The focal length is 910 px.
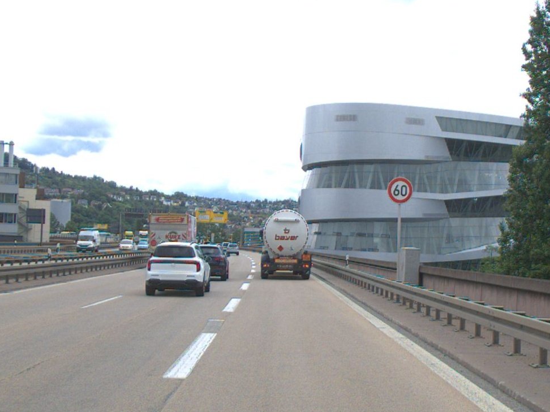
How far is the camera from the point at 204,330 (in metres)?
17.4

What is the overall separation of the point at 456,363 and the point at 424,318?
7734mm

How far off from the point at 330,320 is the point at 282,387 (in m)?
9.97

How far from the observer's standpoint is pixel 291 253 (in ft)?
148

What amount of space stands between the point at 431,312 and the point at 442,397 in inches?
461

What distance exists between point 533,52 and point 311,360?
127 ft

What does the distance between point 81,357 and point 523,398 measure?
633 centimetres

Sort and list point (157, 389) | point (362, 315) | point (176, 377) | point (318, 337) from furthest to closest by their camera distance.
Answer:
point (362, 315)
point (318, 337)
point (176, 377)
point (157, 389)

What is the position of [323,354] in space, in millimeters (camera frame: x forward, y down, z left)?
(13776, 2156, -737)

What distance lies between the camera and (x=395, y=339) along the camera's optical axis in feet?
52.8

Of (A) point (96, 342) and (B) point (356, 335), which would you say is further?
(B) point (356, 335)

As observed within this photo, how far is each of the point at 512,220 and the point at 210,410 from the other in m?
41.1

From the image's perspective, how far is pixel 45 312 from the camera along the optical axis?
21.8 m

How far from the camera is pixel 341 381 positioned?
10881 mm

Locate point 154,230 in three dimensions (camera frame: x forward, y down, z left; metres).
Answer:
(59.48, 1.53, 7.82)

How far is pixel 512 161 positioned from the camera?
158ft

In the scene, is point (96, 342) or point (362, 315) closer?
point (96, 342)

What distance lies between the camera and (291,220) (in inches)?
1772

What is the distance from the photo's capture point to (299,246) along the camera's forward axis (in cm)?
4517

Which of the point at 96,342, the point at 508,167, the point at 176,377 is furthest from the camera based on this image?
the point at 508,167

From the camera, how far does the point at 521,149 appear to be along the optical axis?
48.9m

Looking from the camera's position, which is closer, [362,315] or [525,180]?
[362,315]

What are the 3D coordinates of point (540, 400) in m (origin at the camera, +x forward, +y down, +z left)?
(9.11, 1.89, -2.69)
